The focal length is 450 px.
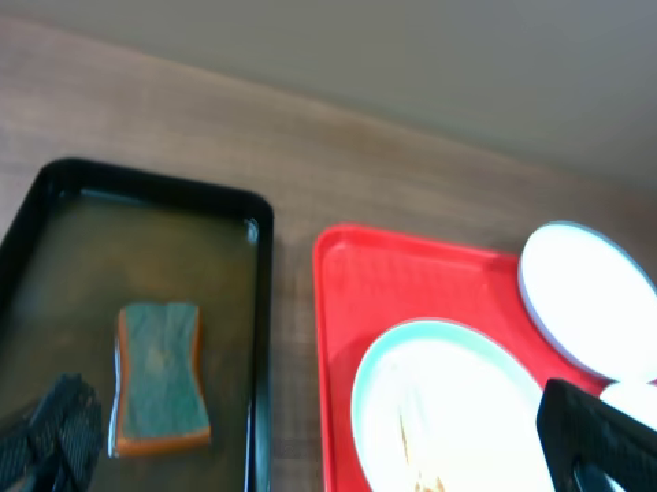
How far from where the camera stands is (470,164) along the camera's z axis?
2.055 ft

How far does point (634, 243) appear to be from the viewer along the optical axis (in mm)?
630

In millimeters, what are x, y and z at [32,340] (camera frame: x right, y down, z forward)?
(-197, 63, 287)

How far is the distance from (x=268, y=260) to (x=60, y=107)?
279 mm

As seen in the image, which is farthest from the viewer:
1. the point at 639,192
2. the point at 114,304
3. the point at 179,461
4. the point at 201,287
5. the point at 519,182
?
the point at 639,192

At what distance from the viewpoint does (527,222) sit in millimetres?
577

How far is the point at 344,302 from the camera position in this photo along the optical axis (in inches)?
15.53

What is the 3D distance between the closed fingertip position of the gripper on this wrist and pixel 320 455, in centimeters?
23.8

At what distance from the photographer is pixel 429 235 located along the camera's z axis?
497 millimetres

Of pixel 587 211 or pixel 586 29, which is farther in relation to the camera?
pixel 587 211

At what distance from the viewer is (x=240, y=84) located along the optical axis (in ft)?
1.872

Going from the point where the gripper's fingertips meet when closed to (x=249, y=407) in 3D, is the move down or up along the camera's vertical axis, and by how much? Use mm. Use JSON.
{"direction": "down", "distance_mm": 78}

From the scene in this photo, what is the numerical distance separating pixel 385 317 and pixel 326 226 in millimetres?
113

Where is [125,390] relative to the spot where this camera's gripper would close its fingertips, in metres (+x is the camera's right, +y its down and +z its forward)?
(-0.120, 0.054, 0.170)

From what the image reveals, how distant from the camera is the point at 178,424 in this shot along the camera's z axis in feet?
0.857

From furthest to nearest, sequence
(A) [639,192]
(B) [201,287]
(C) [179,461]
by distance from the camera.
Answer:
1. (A) [639,192]
2. (B) [201,287]
3. (C) [179,461]

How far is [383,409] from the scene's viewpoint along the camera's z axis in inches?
13.39

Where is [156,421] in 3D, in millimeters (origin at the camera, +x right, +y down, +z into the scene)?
(-102, 104, 258)

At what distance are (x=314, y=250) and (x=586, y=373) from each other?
0.961 ft

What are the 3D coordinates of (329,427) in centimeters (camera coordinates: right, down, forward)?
(0.0, 12.8, 31.4)

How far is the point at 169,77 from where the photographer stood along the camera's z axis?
53.0cm

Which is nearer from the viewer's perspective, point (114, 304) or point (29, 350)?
point (29, 350)

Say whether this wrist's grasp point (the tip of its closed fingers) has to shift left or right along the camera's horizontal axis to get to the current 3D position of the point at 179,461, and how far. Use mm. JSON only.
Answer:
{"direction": "left", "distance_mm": 89}

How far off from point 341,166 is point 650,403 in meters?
0.389

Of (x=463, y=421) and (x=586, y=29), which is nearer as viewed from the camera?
(x=463, y=421)

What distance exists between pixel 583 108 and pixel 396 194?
0.337 metres

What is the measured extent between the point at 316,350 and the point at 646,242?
557 millimetres
